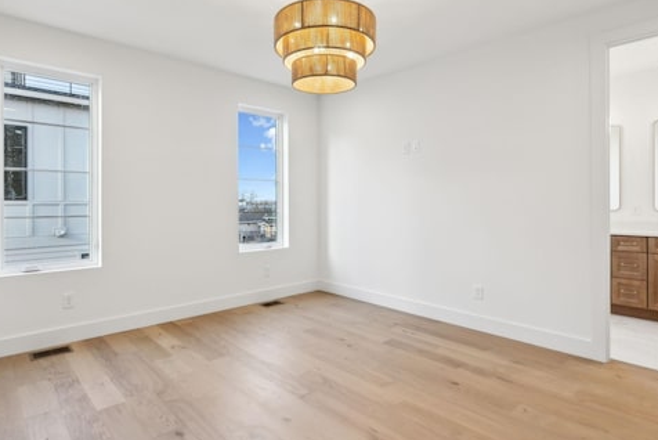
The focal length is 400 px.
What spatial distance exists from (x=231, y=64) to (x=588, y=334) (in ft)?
13.8

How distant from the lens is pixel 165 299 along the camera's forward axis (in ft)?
13.3

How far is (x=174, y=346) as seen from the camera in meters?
3.41

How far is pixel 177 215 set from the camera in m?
4.14

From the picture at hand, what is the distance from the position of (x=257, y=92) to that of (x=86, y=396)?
11.8 feet

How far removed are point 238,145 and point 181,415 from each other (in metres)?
3.12

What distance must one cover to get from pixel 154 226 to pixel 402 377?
276 cm

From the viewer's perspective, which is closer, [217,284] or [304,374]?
[304,374]

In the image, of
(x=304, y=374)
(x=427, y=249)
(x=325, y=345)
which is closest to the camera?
(x=304, y=374)

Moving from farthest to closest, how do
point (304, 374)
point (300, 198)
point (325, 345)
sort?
point (300, 198) > point (325, 345) > point (304, 374)

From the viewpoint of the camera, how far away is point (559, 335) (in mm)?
3442

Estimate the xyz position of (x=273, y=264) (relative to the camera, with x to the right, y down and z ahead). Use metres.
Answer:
(-0.72, 0.57, 5.03)

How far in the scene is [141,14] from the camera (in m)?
3.09

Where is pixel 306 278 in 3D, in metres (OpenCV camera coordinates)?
(-0.32, 0.80, 5.44)

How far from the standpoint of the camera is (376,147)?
4803 mm

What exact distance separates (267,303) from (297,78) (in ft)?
10.3

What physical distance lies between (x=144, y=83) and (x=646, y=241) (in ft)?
17.8

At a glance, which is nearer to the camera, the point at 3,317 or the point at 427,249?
the point at 3,317

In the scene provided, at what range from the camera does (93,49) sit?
3526 millimetres

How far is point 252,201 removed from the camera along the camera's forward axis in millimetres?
4938

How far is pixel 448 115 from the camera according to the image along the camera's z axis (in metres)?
4.12

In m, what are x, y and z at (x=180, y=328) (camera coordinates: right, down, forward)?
(-1.47, 1.07, 3.88)
